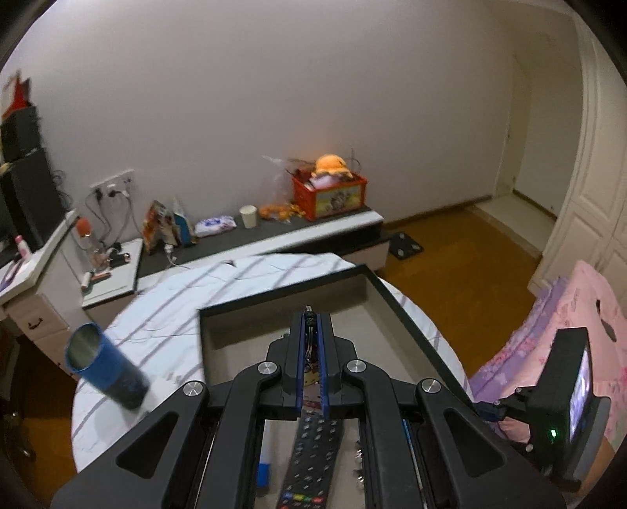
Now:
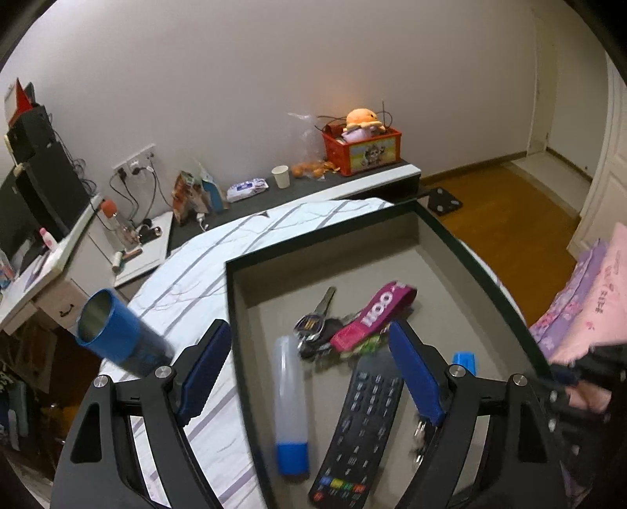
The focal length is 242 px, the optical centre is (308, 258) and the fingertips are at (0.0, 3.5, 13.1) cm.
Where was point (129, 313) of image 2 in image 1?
[112, 345]
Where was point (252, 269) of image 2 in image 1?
[220, 316]
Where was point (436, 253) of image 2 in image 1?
[381, 311]
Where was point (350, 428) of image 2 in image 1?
[303, 452]
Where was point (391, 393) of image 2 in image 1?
[334, 423]
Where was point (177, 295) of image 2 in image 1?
[151, 330]
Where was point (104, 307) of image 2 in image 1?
[91, 339]
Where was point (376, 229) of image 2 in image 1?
[328, 289]
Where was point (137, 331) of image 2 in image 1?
[120, 363]
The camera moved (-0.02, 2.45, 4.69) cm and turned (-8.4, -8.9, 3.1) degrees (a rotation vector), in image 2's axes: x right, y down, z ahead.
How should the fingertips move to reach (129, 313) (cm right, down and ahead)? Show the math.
Same point in image 1: (112, 345)
Lens distortion: too large to triangulate
Depth by eye: about 19.1 cm
Right of the camera: about -18.2 cm
Down from the camera: about 5.6 cm
Offset = (right, down, depth) - fingertips = (-18.2, 5.6, 19.1) - (0.0, 3.5, 13.1) = (-18.2, 2.1, 6.0) cm
Between the fingers? no
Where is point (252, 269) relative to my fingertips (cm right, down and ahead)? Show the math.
Same point in image 1: (220, 316)
Lens distortion: too large to triangulate
Depth by eye: about 26.5 cm
Right of the camera = (x - centre x) * depth / focal length = (252 - 308) * 26.5 / 242 = -6.1 cm
Down from the camera = (y - centre y) * depth / focal length = (269 - 258) * 26.5 / 242 = 1.2 cm
Offset = (right, down, depth) - fingertips = (-6.1, 1.2, 26.5) - (0.0, 3.5, 13.1) = (-6.1, -2.3, 13.4) cm
Between the fingers? no
